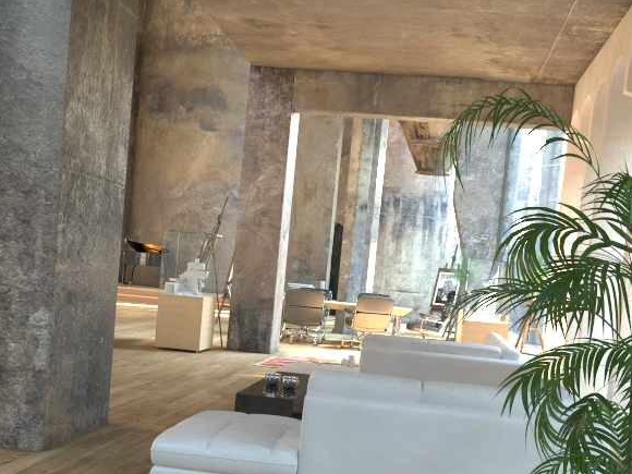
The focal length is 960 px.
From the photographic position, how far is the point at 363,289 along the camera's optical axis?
21.0 metres

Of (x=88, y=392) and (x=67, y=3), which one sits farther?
(x=88, y=392)

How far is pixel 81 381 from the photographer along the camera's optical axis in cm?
595

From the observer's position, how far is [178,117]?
89.6 ft

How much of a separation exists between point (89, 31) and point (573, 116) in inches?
321

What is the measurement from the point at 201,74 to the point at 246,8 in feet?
56.1

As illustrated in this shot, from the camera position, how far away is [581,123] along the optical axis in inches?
462

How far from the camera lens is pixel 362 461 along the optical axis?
4213 mm

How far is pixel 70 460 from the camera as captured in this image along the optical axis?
5.23 meters

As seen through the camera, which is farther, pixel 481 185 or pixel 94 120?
pixel 481 185

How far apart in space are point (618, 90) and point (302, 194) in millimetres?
10819

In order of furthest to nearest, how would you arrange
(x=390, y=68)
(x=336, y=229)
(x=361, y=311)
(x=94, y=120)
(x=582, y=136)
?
(x=336, y=229), (x=361, y=311), (x=390, y=68), (x=94, y=120), (x=582, y=136)

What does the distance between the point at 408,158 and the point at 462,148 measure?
23.4ft

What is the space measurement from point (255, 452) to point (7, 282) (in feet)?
6.70

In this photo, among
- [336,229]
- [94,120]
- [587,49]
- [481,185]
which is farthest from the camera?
[336,229]

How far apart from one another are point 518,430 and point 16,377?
2912 millimetres

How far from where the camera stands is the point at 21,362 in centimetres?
543

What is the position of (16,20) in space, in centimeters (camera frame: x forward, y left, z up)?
(552, 168, 120)

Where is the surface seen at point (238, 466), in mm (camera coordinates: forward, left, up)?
(4262, 354, -1043)

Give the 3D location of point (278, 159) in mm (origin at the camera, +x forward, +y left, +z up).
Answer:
(13130, 510, 1025)

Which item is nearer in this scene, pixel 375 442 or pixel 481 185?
pixel 375 442

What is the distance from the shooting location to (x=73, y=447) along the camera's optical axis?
560 centimetres

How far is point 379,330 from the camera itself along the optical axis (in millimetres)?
15245
